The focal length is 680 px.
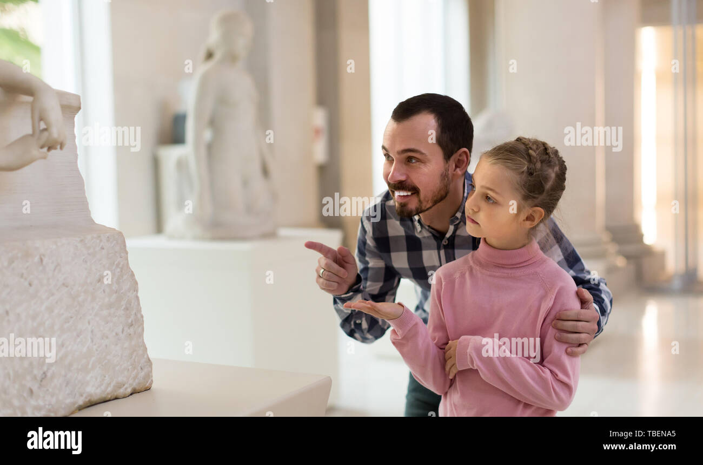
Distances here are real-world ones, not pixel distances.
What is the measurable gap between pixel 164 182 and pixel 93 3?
1.37m

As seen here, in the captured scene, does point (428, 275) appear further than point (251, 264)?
No

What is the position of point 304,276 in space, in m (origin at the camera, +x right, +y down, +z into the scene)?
(-0.28, 0.27, 4.12)

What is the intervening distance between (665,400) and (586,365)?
96 centimetres

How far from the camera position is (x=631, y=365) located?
4934 millimetres

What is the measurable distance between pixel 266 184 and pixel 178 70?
5.61 ft

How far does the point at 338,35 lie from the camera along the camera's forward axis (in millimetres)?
7180

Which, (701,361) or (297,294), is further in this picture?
(701,361)

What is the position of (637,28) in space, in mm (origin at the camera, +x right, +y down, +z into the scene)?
(3806, -2710, 9023)

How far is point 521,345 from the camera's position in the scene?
1.51 meters

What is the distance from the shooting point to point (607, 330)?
611cm

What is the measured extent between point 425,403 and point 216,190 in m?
2.37

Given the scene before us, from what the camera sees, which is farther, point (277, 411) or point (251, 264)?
point (251, 264)

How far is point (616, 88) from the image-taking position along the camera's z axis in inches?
357

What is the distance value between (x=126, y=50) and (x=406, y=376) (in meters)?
3.16

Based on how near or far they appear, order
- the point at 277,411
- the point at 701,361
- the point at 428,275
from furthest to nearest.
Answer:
the point at 701,361 → the point at 428,275 → the point at 277,411

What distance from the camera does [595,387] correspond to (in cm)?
446

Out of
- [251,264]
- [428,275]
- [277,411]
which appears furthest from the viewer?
[251,264]

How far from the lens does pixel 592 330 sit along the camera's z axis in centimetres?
150

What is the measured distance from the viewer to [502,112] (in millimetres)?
6453

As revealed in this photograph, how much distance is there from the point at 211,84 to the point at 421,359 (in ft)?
10.2

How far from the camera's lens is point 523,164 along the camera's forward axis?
1.51 m

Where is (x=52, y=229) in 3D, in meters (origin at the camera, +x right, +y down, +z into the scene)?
(-0.59, -0.01, 1.35)
